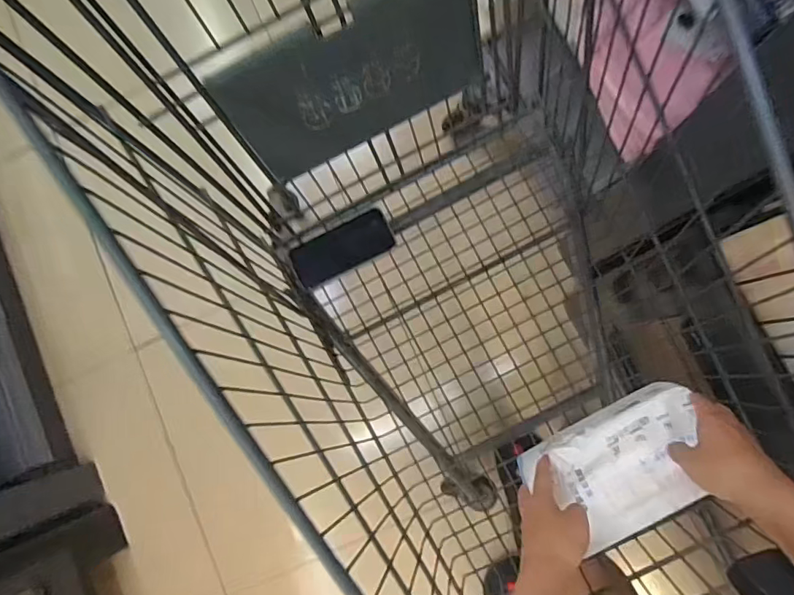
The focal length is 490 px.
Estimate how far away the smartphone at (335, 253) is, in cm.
69.9
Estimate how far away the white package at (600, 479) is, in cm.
52.3
